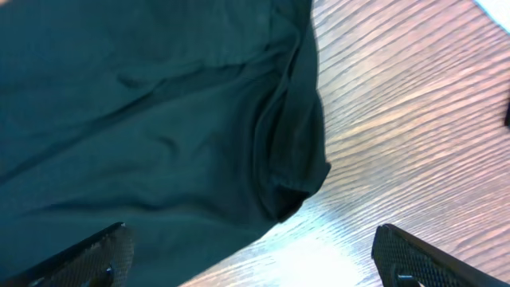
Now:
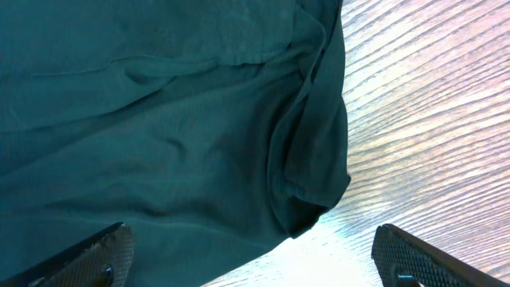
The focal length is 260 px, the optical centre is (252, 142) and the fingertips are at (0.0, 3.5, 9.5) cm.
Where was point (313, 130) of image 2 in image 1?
[293, 123]
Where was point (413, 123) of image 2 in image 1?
[385, 112]
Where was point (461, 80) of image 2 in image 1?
[424, 71]
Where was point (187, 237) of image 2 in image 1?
[183, 229]
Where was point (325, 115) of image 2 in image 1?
[303, 108]
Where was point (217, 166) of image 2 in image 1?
[207, 161]
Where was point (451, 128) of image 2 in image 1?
[418, 115]
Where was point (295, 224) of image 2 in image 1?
[282, 211]
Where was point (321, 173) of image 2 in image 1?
[303, 162]
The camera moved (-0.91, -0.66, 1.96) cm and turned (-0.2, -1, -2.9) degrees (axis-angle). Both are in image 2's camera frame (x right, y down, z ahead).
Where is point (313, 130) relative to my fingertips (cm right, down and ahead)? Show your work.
Match in image 1: (293, 123)
Lens distortion: small
Corrected for the turn = (293, 123) rotated by (0.2, 1, 2.9) degrees = (299, 124)
Parallax in x = 299 - 313 = -14 px
Pixels from centre = 299 - 252 = 47 px
Depth = (focal length · move right - pixels from centre · move ahead) / parallax = (260 · (-0.91) - 47 · 1.96) / (-14) = (-236.6 - 92.12) / (-14) = -328.72 / (-14) = 23.5 cm
Right of the camera = (x - centre x) · depth / focal length = (313 - 252) · 23.5 / 260 = 5.5 cm
Down from the camera = (y - centre y) · depth / focal length = (130 - 142) · 23.5 / 260 = -1.1 cm
Offset = (right, down, depth) - fingertips = (5.5, -1.1, 23.5) - (0.0, 3.5, 9.5) = (5.5, -4.6, 14.0) cm
Between the fingers? no
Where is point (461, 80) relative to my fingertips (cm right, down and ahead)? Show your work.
Match in image 1: (424, 71)
Lens distortion: small
Corrected for the turn = (424, 71) rotated by (0.2, 1, 2.9) degrees = (434, 78)
Parallax in x = 434 - 461 = -27 px
Pixels from centre = 434 - 252 = 182 px
Depth = (focal length · move right - pixels from centre · move ahead) / parallax = (260 · (-0.91) - 182 · 1.96) / (-27) = (-236.6 - 356.72) / (-27) = -593.32 / (-27) = 22.0 cm
Right of the camera ≈ 18.0 cm
Down from the camera ≈ -5.3 cm
Offset = (right, down, depth) - fingertips = (18.0, -5.3, 22.0) - (0.0, 3.5, 9.5) = (18.0, -8.8, 12.5) cm
Between the fingers? no
